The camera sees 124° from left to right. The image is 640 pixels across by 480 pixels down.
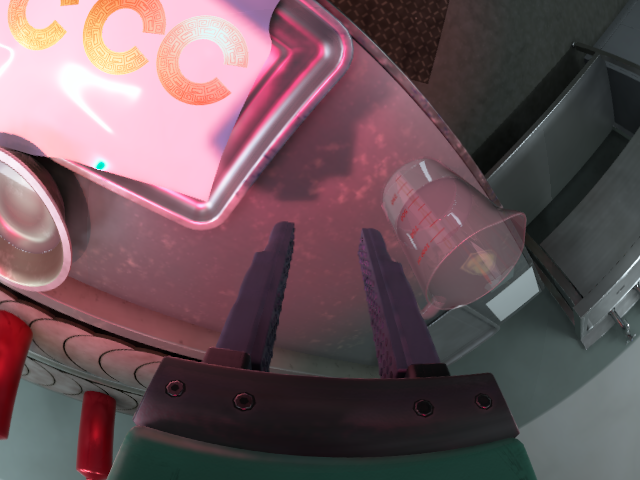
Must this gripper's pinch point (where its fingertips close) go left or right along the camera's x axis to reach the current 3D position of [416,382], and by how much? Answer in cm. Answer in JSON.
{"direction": "right", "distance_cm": 1.8}

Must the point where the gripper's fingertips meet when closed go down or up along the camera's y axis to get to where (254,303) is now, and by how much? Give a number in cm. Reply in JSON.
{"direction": "down", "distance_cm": 2.2}

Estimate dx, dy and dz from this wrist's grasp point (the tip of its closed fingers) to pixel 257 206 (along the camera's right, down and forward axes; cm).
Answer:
(-7.5, -3.7, 16.4)

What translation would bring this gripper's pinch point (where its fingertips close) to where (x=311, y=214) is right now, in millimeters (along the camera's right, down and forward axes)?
(-14, -30, 188)

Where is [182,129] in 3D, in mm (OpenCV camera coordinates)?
(-132, -106, 250)

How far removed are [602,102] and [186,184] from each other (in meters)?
1.894

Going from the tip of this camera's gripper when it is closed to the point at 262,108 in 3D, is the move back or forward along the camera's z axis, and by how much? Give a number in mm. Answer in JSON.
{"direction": "forward", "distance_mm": 90}

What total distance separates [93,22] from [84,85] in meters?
0.062

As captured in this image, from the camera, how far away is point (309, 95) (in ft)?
0.808

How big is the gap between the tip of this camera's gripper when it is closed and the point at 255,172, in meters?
0.149

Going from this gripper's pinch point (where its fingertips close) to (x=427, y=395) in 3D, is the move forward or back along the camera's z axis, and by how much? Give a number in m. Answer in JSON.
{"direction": "back", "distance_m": 0.113}

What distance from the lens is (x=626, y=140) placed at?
39.34 inches

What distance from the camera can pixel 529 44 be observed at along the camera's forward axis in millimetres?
910

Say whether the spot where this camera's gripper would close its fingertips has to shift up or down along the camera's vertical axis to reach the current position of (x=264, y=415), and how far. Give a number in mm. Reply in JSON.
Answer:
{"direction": "down", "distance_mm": 35}

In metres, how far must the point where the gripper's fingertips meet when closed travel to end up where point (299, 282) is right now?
0.273

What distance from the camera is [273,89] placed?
0.814ft

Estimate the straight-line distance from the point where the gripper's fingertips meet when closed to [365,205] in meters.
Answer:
0.208

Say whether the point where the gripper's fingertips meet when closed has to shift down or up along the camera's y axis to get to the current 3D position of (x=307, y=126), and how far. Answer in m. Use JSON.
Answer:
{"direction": "up", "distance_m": 0.113}

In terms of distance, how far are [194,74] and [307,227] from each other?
0.221 m

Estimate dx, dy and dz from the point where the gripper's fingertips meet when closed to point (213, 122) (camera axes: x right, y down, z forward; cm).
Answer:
(-10.5, -11.1, 8.6)
